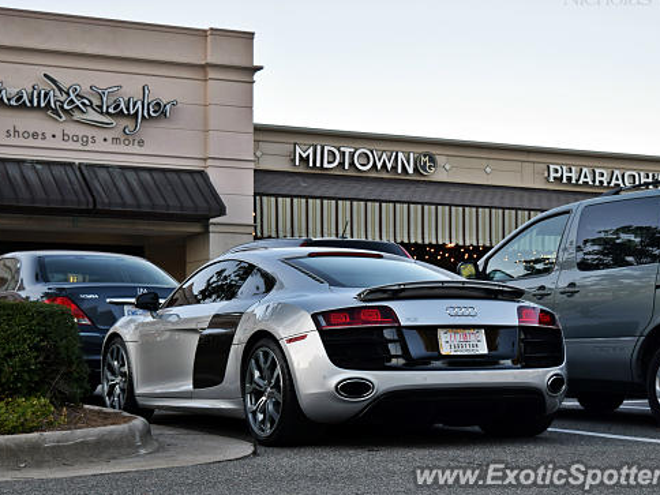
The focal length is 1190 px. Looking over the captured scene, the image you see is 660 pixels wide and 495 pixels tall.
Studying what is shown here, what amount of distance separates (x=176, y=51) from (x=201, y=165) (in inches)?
101

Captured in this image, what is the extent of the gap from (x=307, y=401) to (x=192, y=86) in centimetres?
1996

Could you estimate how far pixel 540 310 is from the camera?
25.6ft

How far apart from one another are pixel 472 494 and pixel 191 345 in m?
3.52

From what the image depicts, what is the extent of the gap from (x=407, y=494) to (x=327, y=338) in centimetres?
174

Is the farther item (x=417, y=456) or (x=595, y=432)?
(x=595, y=432)

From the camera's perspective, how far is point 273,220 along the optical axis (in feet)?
89.2

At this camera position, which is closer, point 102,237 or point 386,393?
point 386,393

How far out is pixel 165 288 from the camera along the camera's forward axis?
11.1m

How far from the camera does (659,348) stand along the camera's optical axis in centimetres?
885

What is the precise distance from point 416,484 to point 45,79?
68.0 feet

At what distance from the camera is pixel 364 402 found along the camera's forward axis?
23.3 ft

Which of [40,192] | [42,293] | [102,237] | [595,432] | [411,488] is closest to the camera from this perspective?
[411,488]

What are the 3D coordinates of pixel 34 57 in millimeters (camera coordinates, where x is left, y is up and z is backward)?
(6217, 3992, -24908)

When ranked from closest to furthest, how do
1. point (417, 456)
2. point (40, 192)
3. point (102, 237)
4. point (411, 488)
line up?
point (411, 488) → point (417, 456) → point (40, 192) → point (102, 237)

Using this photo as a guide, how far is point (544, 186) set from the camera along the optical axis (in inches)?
1209

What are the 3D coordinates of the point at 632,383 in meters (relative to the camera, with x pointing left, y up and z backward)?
(-2.29, -1.04, -9.07)

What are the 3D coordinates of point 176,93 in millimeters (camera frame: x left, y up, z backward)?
(3392, 3407, -26212)

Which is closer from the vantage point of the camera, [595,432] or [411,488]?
[411,488]

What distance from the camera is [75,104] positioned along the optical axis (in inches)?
987

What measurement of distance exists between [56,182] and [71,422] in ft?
57.5

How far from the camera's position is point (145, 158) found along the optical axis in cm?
2584

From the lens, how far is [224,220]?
2618 centimetres
